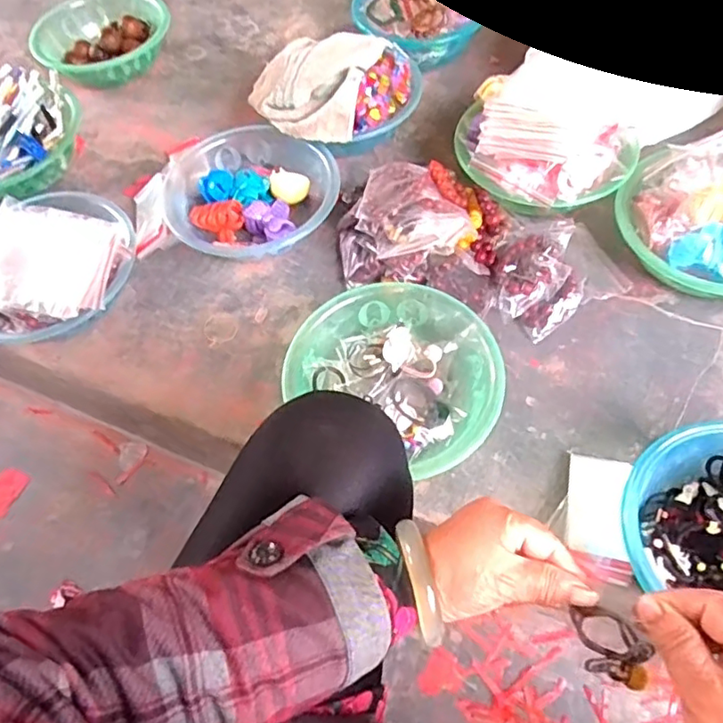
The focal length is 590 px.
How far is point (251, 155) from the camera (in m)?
0.797
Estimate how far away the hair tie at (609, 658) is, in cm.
36.5
